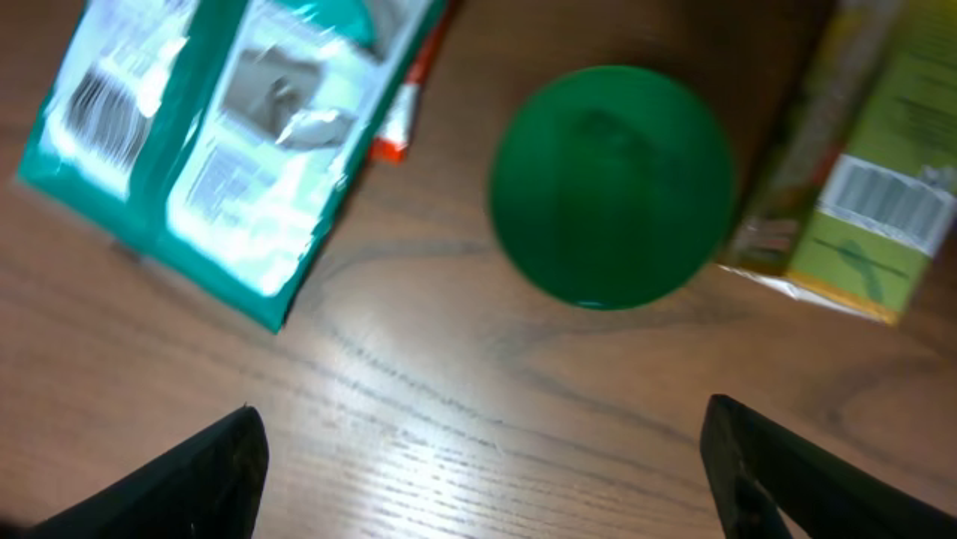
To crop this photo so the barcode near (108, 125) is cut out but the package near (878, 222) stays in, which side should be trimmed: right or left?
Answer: left
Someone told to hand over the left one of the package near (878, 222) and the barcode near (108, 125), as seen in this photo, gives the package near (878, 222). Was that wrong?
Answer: yes
